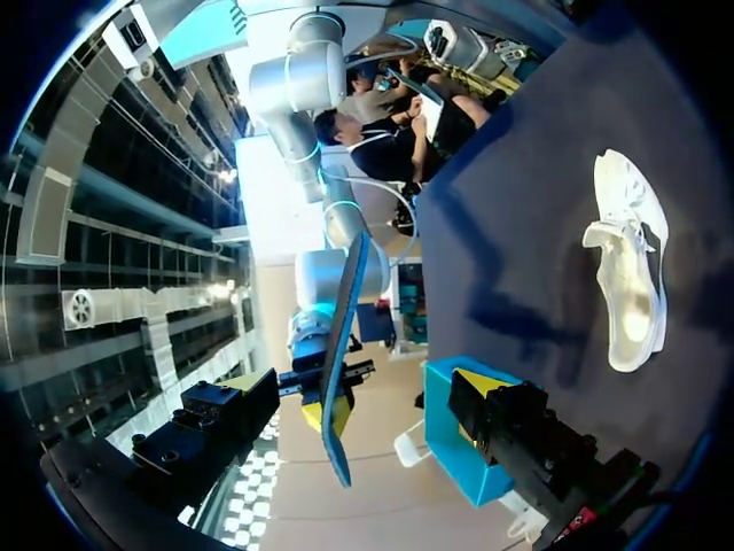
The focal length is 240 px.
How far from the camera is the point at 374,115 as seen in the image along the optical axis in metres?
1.57

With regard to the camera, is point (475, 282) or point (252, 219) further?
point (252, 219)

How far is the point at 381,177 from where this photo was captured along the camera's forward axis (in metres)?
1.31

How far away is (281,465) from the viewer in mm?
1807

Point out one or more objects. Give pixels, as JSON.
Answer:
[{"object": "insole", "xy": [340, 356]}, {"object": "shoe", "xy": [630, 276]}]

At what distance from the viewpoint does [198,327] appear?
482.6cm

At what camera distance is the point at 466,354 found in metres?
0.70

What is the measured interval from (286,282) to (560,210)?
2258 mm

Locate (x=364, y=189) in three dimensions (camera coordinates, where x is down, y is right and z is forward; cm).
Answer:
(-82.1, -0.5, 208.3)

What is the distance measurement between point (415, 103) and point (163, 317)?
504.4 centimetres

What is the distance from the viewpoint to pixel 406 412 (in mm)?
2434

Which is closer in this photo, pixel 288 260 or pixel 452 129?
pixel 452 129

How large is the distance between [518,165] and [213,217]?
6863mm

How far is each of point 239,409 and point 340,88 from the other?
42.6 cm

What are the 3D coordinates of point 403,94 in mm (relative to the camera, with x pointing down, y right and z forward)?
(-1416, 292, 1430)

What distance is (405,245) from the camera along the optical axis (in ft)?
7.44

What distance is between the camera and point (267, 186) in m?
1.65

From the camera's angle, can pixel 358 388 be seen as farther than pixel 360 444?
Yes
